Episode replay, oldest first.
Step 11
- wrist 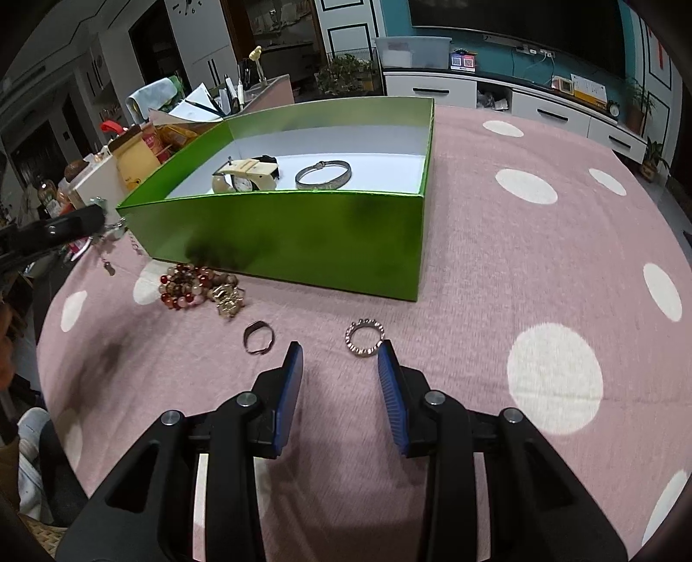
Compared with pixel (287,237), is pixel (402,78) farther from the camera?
yes
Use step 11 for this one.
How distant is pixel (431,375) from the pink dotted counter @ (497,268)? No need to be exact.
I'd say 9cm.
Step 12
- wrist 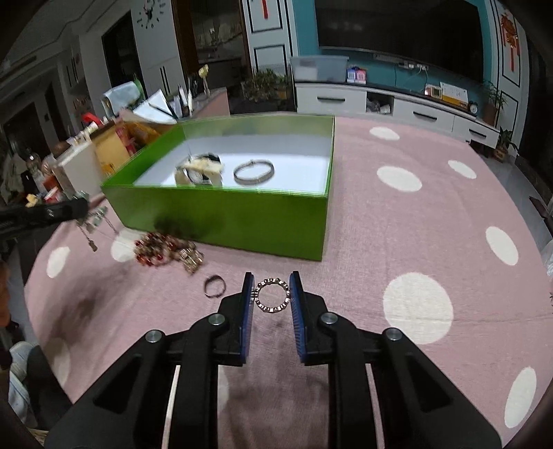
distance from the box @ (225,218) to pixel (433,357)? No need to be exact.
They're about 21cm apart.
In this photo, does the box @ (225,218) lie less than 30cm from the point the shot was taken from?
yes
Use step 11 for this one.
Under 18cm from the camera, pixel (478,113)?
no
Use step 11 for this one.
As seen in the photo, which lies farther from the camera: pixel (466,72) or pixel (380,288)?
That's pixel (466,72).
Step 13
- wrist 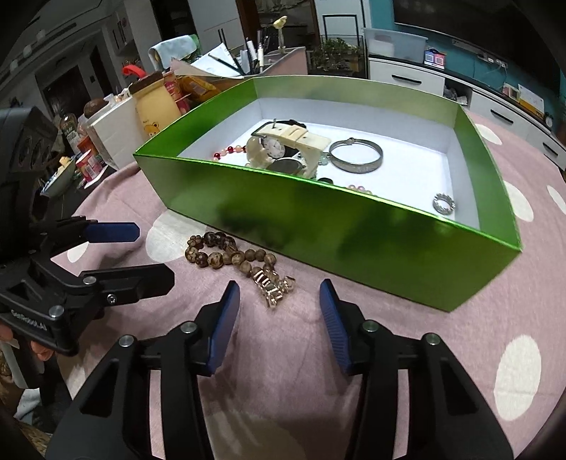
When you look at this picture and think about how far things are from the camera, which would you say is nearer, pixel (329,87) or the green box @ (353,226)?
the green box @ (353,226)
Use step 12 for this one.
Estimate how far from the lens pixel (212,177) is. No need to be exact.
That's 23cm.
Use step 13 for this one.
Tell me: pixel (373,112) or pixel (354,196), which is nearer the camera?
Pixel (354,196) is closest.
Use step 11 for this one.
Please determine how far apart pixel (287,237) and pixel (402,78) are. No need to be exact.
Somewhere around 177cm.
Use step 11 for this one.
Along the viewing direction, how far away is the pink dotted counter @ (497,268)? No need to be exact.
The camera is 16cm from the pink dotted counter @ (497,268).
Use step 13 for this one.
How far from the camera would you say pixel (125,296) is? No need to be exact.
Looks like 8cm.
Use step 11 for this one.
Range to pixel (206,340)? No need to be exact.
Pixel (206,340) sits about 16cm away.
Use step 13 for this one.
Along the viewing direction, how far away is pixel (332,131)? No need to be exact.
25cm.
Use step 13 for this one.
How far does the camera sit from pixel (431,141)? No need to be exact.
About 20cm from the camera.
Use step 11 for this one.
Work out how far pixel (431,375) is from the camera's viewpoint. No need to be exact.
Close to 13cm.
